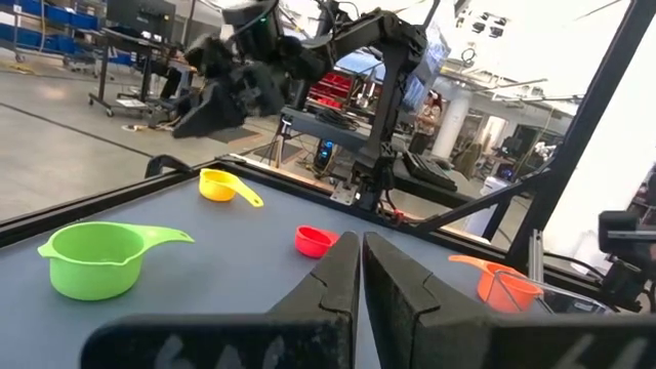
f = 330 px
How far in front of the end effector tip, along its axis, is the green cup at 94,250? 20.5 cm
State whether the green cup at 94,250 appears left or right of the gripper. Left
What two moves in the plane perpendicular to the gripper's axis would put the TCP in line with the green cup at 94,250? Left: 25.9 cm and down: 12.4 cm
